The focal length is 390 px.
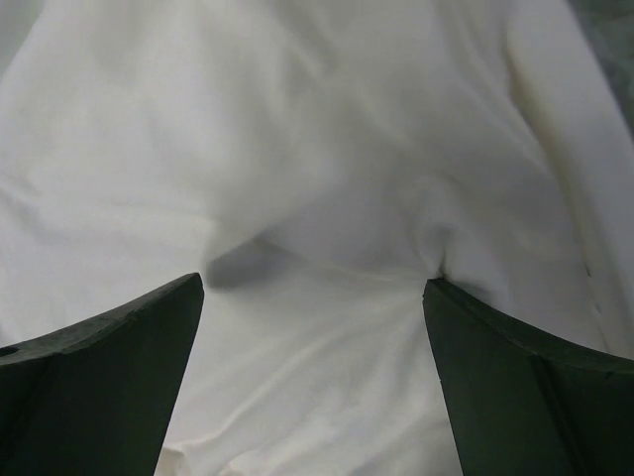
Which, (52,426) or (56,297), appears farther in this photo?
(56,297)

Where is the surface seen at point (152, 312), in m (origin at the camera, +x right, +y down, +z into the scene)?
(-0.049, 0.022, 0.109)

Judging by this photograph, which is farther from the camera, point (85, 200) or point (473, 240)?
point (85, 200)

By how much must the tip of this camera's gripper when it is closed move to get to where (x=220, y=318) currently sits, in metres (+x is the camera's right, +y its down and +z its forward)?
(-0.040, 0.017, 0.019)

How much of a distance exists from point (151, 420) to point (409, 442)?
100 mm

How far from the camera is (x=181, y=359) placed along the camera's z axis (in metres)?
0.131

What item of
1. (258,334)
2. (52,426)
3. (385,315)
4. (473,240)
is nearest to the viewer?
(52,426)

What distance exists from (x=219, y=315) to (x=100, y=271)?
0.218 feet

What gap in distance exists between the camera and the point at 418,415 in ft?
0.495

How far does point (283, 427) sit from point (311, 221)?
0.323 feet

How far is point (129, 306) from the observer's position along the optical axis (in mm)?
109

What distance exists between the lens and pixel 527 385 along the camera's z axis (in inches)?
2.87

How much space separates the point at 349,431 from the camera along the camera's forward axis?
0.162m

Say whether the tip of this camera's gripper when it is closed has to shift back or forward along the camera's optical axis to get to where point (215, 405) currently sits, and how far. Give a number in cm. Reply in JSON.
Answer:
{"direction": "forward", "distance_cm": 3.3}

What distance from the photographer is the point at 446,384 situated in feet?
0.401

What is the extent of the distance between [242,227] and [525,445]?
11.2cm

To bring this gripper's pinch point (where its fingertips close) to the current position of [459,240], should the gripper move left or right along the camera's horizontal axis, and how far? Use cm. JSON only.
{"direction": "right", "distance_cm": 4.9}

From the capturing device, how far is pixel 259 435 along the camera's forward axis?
0.589 ft

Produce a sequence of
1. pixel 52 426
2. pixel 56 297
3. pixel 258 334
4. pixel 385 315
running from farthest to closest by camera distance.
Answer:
pixel 56 297
pixel 258 334
pixel 385 315
pixel 52 426

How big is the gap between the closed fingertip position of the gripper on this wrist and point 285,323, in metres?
0.022

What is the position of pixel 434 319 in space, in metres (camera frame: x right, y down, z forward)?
(0.038, 0.029, 0.135)

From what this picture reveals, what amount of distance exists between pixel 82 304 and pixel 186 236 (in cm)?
8.6

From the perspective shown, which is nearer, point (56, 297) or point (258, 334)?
point (258, 334)

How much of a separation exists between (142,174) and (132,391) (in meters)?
0.095

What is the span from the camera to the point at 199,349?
176mm

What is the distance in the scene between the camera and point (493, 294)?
0.124m

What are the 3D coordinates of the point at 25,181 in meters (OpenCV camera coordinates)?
(-0.138, -0.025, 0.178)
